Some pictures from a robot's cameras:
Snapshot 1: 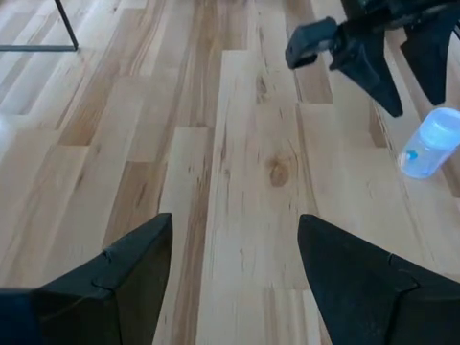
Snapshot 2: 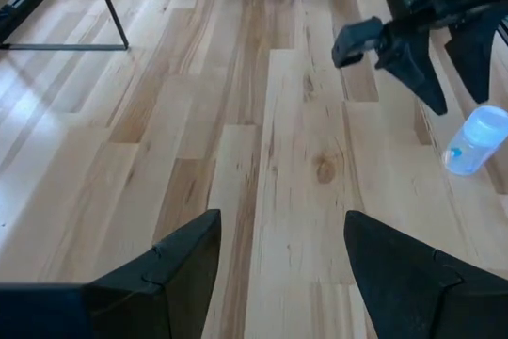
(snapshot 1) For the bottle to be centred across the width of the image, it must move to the left.
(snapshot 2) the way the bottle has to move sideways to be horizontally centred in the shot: left.
